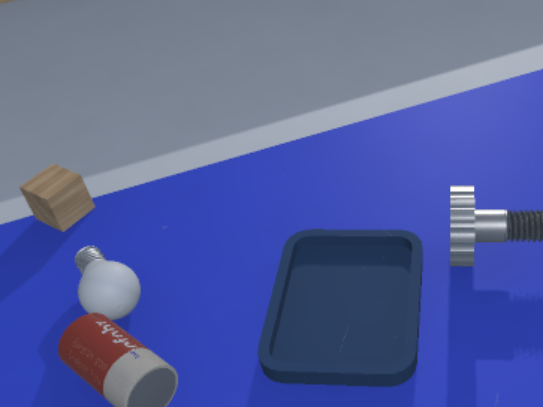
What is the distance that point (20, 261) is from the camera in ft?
1.634

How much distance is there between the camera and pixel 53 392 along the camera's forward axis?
0.406 metres

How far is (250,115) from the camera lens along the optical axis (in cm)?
59.0

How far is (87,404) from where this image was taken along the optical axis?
395 millimetres

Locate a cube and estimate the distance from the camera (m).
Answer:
[57,196], 0.501 m

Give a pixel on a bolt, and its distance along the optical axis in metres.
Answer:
(489,225), 0.402 metres

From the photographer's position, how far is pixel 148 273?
46.7cm

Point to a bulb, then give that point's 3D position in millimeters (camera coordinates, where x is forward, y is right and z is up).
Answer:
[105, 285], at (418, -93, -47)

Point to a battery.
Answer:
(118, 367)

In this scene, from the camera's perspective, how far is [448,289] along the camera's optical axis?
1.347ft

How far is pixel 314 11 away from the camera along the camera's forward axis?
2.352 feet

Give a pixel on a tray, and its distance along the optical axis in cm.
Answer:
(344, 308), 41.0 cm
